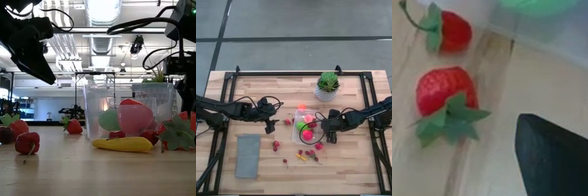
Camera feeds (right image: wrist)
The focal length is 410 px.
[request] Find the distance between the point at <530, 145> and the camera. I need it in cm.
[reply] 10.4 centimetres
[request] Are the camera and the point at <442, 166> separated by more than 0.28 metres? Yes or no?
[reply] no
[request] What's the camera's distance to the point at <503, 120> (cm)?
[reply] 23.4 centimetres
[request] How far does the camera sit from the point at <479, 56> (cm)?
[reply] 24.4 centimetres
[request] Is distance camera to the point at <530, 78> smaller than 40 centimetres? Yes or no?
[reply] yes
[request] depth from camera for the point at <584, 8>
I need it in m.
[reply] 0.199 metres
